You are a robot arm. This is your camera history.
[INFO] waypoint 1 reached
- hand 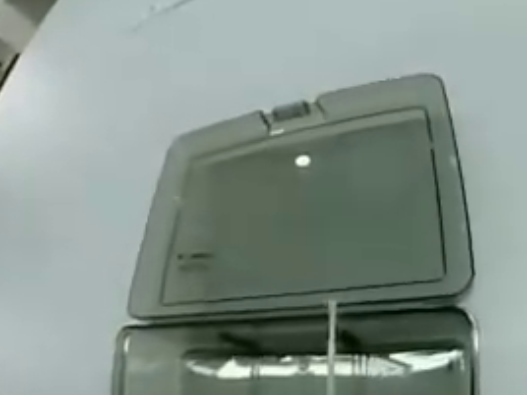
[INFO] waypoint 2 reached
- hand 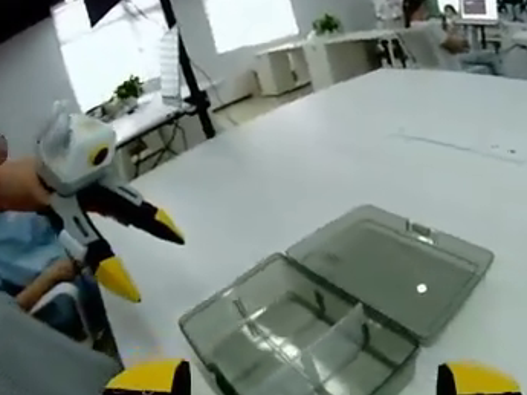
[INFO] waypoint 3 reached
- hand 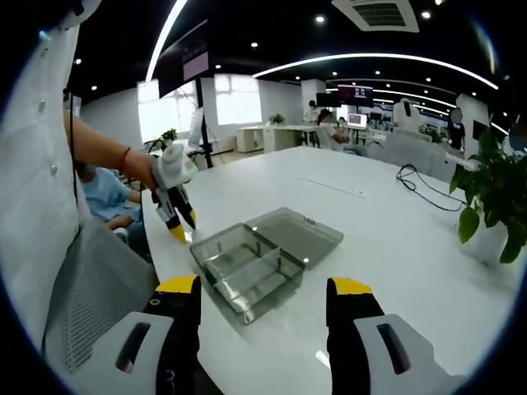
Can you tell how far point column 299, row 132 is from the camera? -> 4.25 metres
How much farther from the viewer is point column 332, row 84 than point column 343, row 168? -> 4.20 metres
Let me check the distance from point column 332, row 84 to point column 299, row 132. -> 3.02 metres
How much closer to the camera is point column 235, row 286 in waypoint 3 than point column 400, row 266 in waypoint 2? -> 0.04 metres
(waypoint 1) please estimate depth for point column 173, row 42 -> 0.40 metres
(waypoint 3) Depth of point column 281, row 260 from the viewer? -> 0.27 metres
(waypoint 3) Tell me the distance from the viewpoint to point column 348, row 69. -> 3.69 metres
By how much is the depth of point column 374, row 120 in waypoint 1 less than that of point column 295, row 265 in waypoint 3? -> 0.04 metres
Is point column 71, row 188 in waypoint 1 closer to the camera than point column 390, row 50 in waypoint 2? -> Yes
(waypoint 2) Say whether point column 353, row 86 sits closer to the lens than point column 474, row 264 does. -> No
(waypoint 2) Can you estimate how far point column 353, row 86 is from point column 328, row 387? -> 1.00 metres
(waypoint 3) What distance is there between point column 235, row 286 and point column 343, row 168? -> 0.73 metres
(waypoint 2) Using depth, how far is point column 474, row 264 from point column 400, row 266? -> 0.07 metres
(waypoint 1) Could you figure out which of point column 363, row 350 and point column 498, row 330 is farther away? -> Point column 363, row 350
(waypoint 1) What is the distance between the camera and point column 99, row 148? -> 0.37 metres
